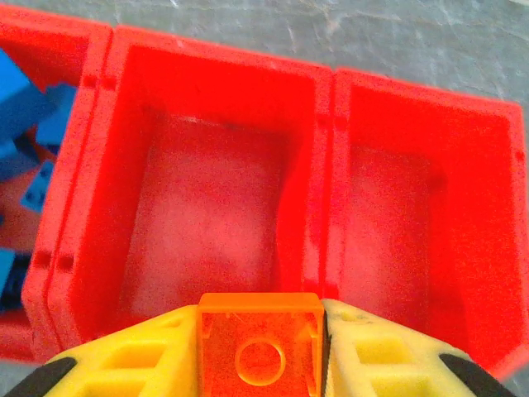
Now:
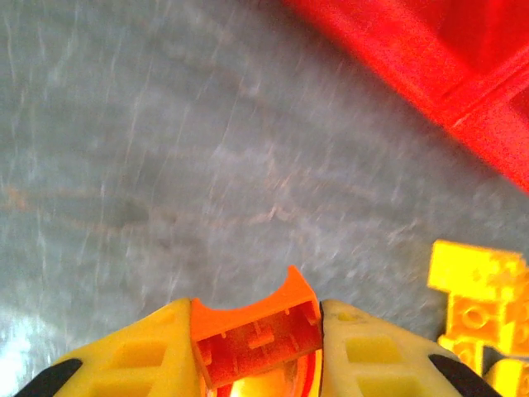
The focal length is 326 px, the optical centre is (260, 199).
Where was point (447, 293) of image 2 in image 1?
out of view
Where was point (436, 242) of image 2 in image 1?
out of view
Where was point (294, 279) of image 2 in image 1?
moved
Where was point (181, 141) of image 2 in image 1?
out of view
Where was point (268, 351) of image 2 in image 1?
moved
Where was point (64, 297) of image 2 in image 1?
out of view
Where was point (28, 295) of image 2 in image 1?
out of view
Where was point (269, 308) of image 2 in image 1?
moved
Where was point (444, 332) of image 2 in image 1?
out of view
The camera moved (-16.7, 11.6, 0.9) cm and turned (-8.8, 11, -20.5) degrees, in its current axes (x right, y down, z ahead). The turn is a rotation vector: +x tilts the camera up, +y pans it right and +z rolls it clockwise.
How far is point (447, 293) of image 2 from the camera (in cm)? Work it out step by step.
Match in image 1: out of view, so can't triangulate
Estimated depth ~ 23.8 cm
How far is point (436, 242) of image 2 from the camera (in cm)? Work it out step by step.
Match in image 1: out of view, so can't triangulate
Estimated depth ~ 22.9 cm
